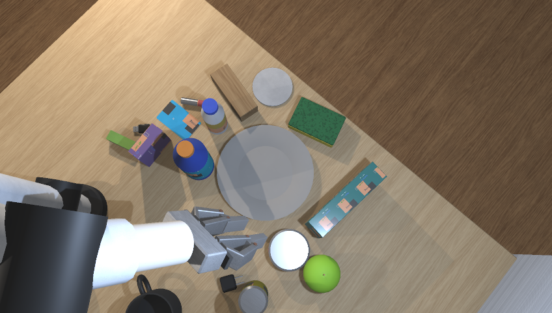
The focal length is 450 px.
(1) Give me the direct distance from the bottle located at (214, 116) to point (498, 81). Tell me briefly.
Solution: Estimated: 133.1 centimetres.
(2) Give me the direct distance from the sponge located at (316, 122) to the plate located at (265, 173). Tell me briefly.
Solution: Estimated: 15.6 centimetres.
(3) Give me the direct distance from the charger located at (228, 283) to point (157, 275). Tell me briefly.
Solution: Estimated: 15.1 centimetres.
(4) Give me the direct distance from point (257, 70) to point (90, 190). Tell me briefly.
Solution: Estimated: 44.1 centimetres.
(5) Give me the direct distance from point (331, 167) to point (491, 13). Tell me briefly.
Solution: Estimated: 126.0 centimetres.
(6) Which one is less deep in the scene, point (159, 276) or point (491, 13)? Answer in a sentence.
Solution: That's point (159, 276).
(7) From this vantage point, how far off is the sponge located at (316, 122)? Tell me briefly.
Solution: Close to 97.1 centimetres.
(8) Could you estimate how far the plate located at (265, 173) is from the camera? Tell me briefly.
Solution: 97.2 centimetres.
